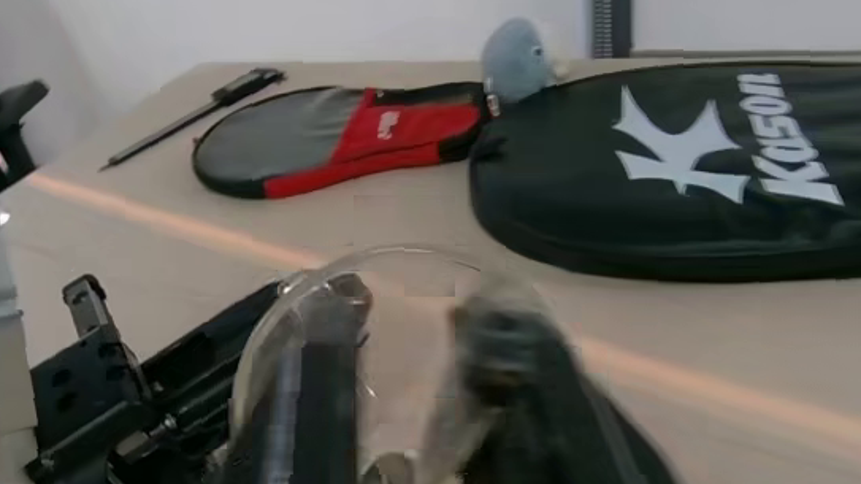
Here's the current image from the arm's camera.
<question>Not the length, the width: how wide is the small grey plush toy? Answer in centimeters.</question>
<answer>5.5 centimeters.</answer>
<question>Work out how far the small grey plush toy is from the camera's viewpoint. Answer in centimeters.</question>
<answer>48.4 centimeters.</answer>
